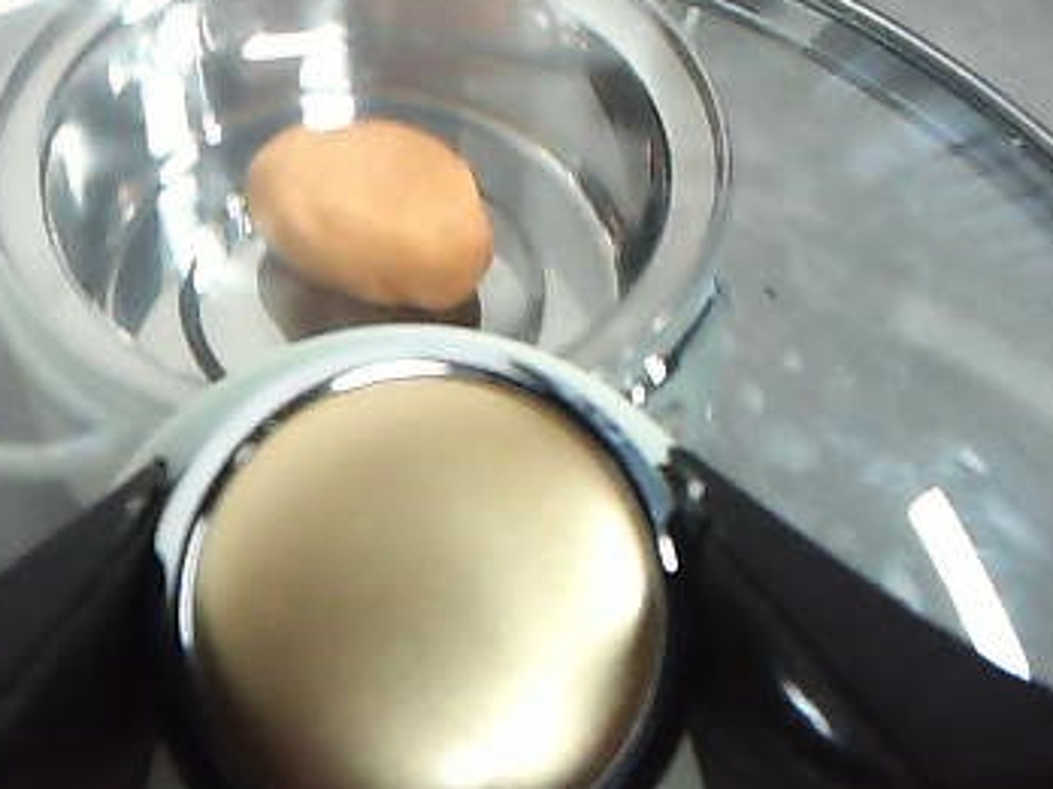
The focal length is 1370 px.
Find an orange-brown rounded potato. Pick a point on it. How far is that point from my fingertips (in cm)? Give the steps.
Where the fingertips would meet: pixel (417, 499), depth ≈ 13.3 cm
Orange-brown rounded potato: pixel (373, 207), depth ≈ 45.5 cm
Forward = object depth - fingertip depth = 45.5 - 13.3 = 32.2 cm
Right of the fingertips ≈ -1.5 cm
Down from the fingertips ≈ -3.2 cm
Total distance = sqrt(forward^2 + right^2 + down^2) = sqrt(32.2^2 + (-1.5)^2 + (-3.2)^2) = 32.4 cm
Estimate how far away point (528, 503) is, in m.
0.106
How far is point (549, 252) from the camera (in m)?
0.515
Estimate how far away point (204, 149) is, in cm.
46.2
